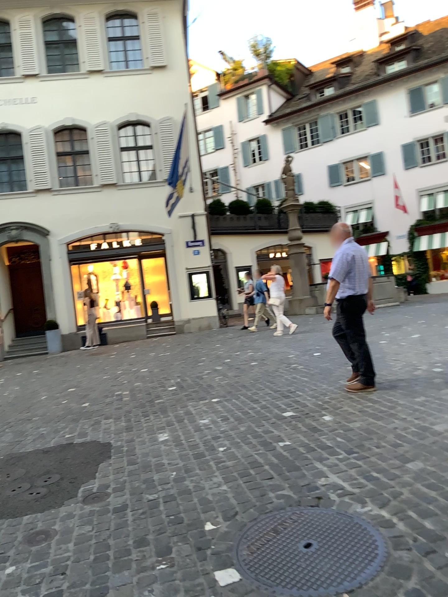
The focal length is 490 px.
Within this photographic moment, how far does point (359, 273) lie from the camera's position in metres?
4.67

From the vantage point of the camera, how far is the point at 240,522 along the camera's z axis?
260cm

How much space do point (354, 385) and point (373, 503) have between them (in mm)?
2148

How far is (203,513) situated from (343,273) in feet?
8.81

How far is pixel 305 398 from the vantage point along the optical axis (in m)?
4.75

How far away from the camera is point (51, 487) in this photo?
132 inches

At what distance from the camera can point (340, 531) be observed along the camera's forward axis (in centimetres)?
243

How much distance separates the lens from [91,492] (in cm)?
319

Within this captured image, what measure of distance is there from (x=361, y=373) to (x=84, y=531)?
2.92 m

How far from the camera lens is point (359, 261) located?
467 centimetres

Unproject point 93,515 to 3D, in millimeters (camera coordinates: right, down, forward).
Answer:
(-753, 1299, 2875)

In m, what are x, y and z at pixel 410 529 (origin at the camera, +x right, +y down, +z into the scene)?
(0.90, 1.14, 2.37)

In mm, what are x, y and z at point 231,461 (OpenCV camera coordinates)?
(56, 1172, 3416)

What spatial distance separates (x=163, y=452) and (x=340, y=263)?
7.67 feet

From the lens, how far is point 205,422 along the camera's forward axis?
14.4ft

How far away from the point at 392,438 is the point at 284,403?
1.36 meters

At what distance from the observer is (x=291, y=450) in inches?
138
